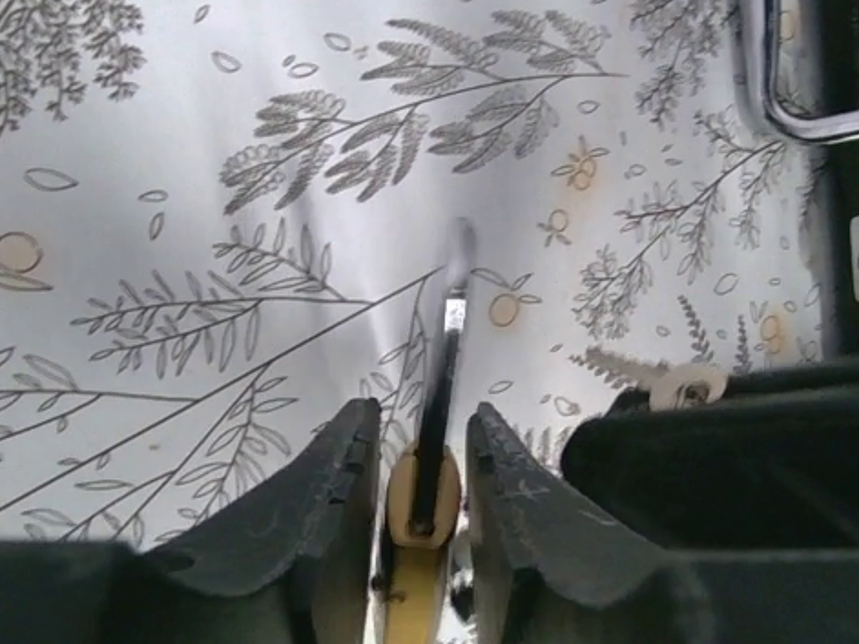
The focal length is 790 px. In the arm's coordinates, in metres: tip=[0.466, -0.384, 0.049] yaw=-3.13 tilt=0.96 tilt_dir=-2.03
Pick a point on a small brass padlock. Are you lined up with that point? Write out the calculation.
Small brass padlock: at (416, 573)
Spot straight below the gripper: (350, 395)
Offset right in the picture ≈ -0.001 m
Offset up in the picture ≈ -0.031 m
Picture right, in the arm's axes = (cos(yaw), sin(yaw)) = (cos(-3.13), sin(-3.13)) = (-1.000, -0.012)
Picture up, in the arm's axes = (-sin(yaw), cos(yaw)) = (0.012, -1.000)
Move = offset right × picture right + offset up × picture up = -0.001 × (-1.000, -0.012) + (-0.031) × (0.012, -1.000) = (0.001, 0.031) m
Goal = tip + move = (0.466, -0.384) + (0.001, 0.031) = (0.467, -0.353) m
Length of the move = √(0.001² + 0.031²) = 0.031 m
Lined up (within 0.02 m)? 0.031 ≥ 0.02, so no
